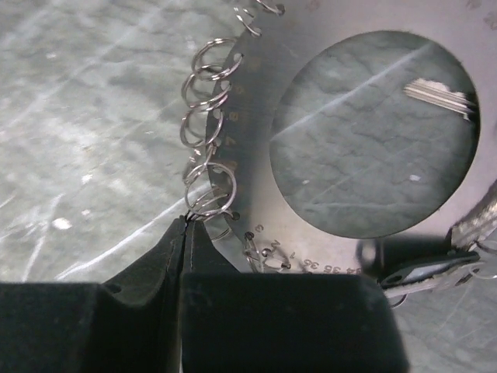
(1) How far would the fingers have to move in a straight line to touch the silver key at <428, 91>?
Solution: Approximately 117mm.
